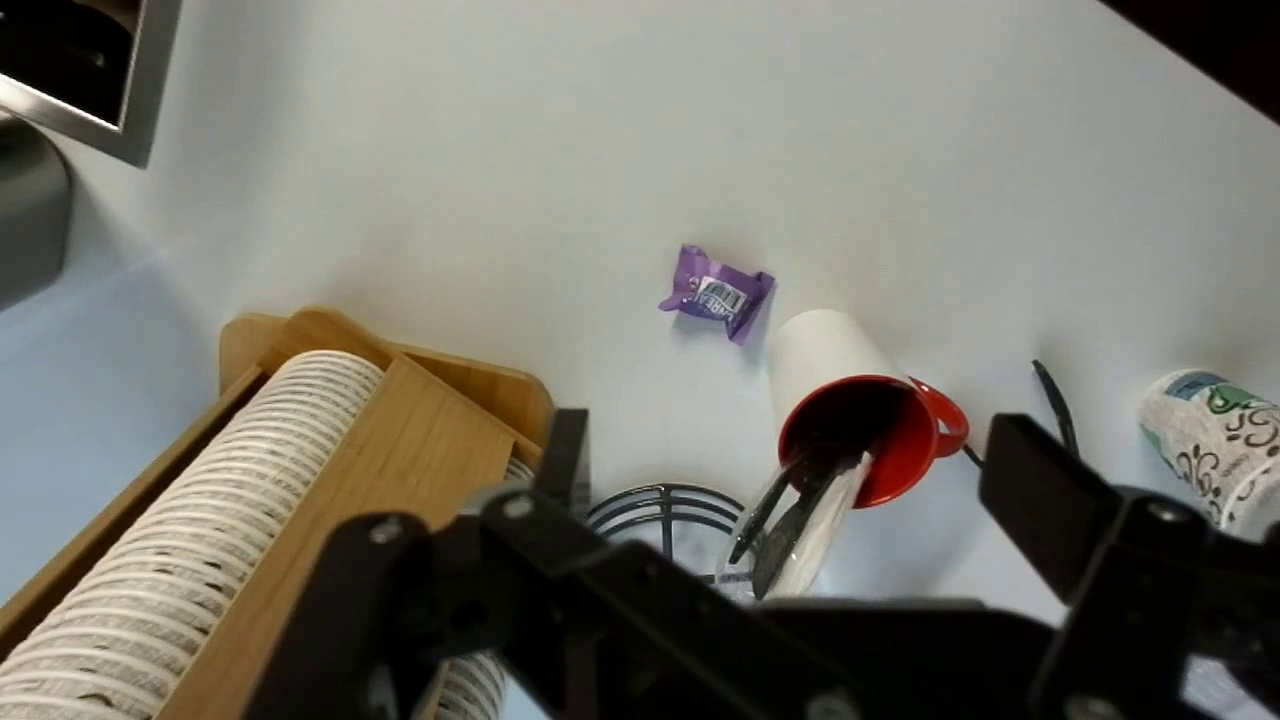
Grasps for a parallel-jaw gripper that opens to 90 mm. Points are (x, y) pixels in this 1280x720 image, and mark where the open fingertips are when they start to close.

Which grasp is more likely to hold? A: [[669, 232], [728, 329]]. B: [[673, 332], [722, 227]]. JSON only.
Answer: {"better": "B", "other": "finger_hits_object"}

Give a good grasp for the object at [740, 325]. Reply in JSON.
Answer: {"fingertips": [[695, 329], [741, 247]]}

